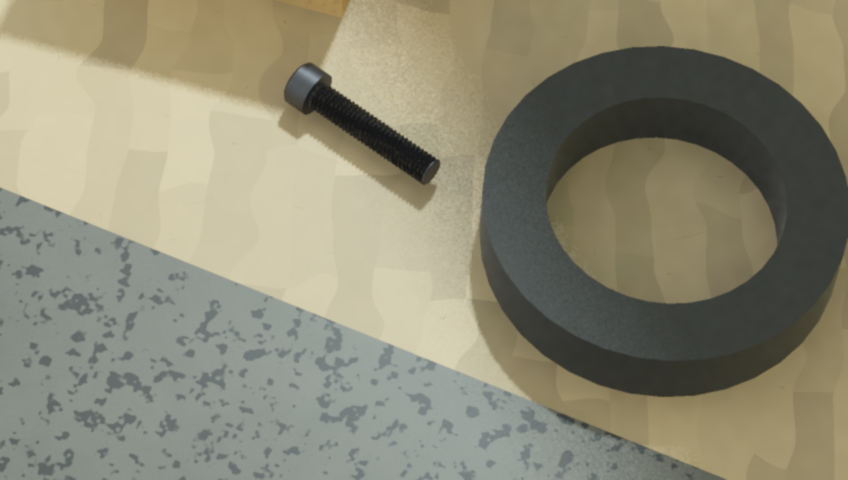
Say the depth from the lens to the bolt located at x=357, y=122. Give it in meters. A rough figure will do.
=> 0.89 metres.
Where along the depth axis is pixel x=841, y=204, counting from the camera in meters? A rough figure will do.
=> 0.86 metres.
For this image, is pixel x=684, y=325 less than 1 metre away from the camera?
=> Yes.
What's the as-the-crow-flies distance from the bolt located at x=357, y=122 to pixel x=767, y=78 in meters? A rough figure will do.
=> 0.13 metres.
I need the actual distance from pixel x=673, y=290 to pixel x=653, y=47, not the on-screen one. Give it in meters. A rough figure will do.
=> 0.08 metres.
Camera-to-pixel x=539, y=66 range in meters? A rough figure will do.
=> 0.92 metres.
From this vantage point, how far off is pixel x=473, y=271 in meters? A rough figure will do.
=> 0.88 metres.
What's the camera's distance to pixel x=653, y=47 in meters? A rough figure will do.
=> 0.89 metres.
